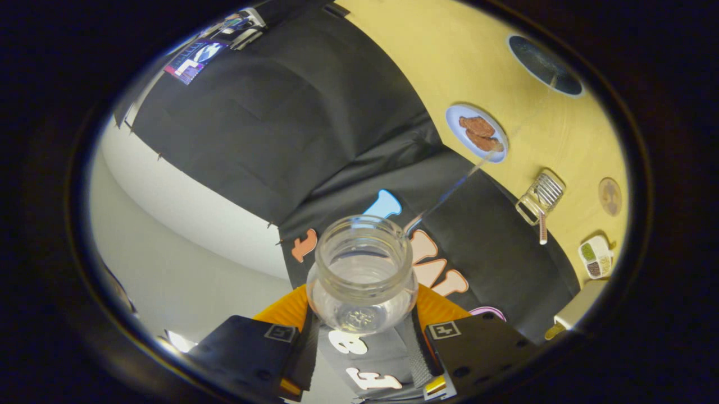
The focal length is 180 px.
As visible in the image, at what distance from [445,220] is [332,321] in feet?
2.206

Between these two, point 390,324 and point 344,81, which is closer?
point 390,324

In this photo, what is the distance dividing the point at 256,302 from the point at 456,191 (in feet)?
10.016

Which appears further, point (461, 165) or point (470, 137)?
point (461, 165)

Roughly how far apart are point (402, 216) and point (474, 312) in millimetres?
564

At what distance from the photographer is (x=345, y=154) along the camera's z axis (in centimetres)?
109.1

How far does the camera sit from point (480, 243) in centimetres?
56.0

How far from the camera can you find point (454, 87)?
28.4cm

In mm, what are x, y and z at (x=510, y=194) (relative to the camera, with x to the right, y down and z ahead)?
(542, -61, 529)

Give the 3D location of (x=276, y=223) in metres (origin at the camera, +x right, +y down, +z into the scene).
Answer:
(-0.873, 0.163, 1.665)

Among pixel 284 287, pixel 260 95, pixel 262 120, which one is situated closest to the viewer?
pixel 260 95

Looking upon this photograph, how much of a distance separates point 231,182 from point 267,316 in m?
1.427

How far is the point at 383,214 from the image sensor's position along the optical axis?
0.878 m

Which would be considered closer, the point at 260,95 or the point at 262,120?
the point at 260,95

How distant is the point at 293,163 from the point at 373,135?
0.550m

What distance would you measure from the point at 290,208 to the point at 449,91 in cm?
147.9

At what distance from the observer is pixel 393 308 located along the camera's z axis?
3.71 inches

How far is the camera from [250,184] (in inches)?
47.00

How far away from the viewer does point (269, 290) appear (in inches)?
95.65

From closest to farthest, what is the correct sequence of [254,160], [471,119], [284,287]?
[471,119] → [254,160] → [284,287]

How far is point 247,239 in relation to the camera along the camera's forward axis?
1.958 m

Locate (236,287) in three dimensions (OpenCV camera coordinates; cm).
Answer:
(-197.6, 138.4, 206.9)

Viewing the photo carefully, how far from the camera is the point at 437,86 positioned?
0.333m
